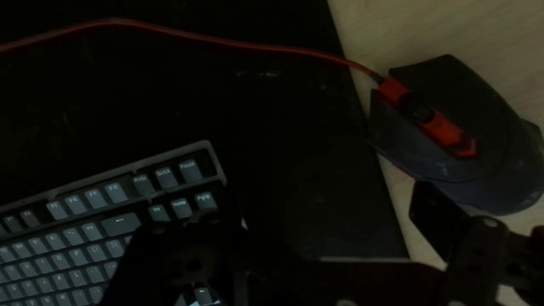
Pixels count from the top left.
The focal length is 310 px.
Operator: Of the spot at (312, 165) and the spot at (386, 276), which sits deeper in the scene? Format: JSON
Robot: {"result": "spot at (312, 165)"}
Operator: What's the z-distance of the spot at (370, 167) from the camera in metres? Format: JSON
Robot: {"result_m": 0.215}
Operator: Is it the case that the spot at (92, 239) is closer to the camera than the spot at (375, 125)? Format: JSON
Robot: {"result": false}
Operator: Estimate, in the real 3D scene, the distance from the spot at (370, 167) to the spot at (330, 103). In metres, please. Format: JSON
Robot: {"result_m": 0.052}
